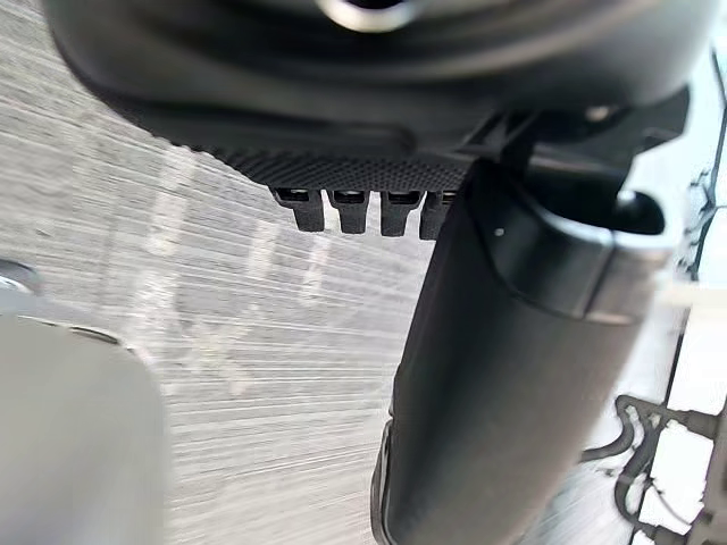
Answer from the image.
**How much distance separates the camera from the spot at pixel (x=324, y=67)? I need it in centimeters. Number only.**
4.0

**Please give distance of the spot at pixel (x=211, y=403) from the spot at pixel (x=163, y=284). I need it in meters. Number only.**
0.240

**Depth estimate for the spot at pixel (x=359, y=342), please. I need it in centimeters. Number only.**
83.4

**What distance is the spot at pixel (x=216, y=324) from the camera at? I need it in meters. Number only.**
0.617

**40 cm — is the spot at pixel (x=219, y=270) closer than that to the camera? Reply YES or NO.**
NO

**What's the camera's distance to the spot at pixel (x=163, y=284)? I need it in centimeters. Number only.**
55.3

